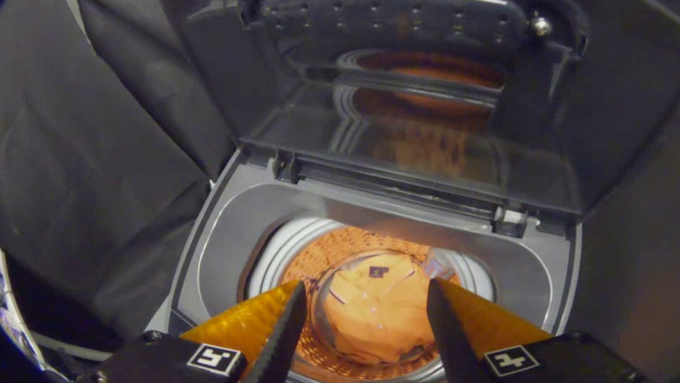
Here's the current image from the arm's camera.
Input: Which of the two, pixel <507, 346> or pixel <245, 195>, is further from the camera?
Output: Pixel <245, 195>.
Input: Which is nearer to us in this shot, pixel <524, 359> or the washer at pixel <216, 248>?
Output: Pixel <524, 359>.
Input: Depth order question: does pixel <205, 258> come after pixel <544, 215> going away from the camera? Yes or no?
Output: Yes.
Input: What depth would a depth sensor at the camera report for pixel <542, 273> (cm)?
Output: 16.9 centimetres.
